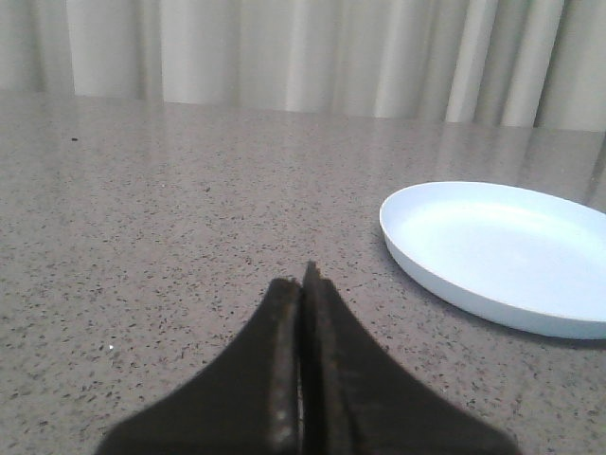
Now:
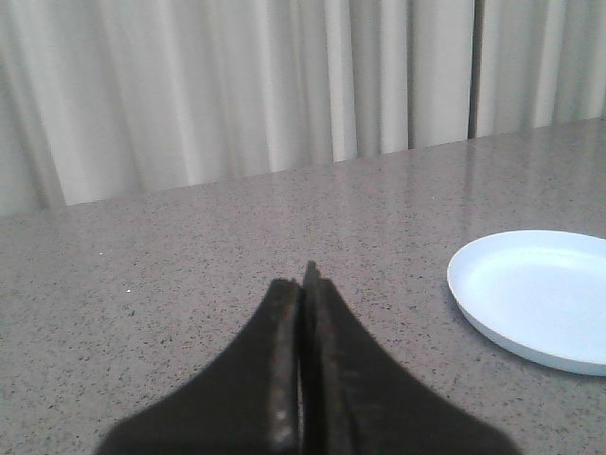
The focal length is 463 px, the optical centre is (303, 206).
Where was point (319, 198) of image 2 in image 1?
[424, 146]
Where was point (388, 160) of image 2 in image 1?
[509, 132]
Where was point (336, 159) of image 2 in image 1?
[448, 120]
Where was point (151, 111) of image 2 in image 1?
[268, 22]
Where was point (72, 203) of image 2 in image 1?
[169, 101]
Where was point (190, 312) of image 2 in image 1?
[268, 202]
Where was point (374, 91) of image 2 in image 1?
[511, 52]
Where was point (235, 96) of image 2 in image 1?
[357, 25]
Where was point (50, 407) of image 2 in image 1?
[104, 241]
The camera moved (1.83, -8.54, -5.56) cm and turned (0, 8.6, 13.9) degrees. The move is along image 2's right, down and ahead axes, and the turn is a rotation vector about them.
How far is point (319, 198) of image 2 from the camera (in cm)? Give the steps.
Match in image 1: (424, 146)
Lens distortion: small
Without the rotation = (424, 146) rotated by (0, -8.6, -13.9) degrees = (335, 129)
Shift in y = 129 - 198 = -69 px
Pixels from centre = 129 - 206 = -77 px
Depth = (focal length * move down - pixels from centre * move ahead) / shift = (463 * (-8.54) - (-77) * (-5.56)) / (-69) = (-3954.02 - 428.12) / (-69) = -4382.14 / (-69) = 63.5 cm
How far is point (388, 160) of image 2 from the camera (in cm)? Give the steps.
Match in image 1: (509, 132)
Lens distortion: small
Without the rotation = (509, 132) rotated by (0, -8.6, -13.9) degrees = (409, 99)
Shift in y = 99 - 160 = -61 px
Pixels from centre = 99 - 206 = -107 px
Depth = (focal length * move down - pixels from centre * move ahead) / shift = (463 * (-8.54) - (-107) * (-5.56)) / (-61) = (-3954.02 - 594.92) / (-61) = -4548.94 / (-61) = 74.6 cm
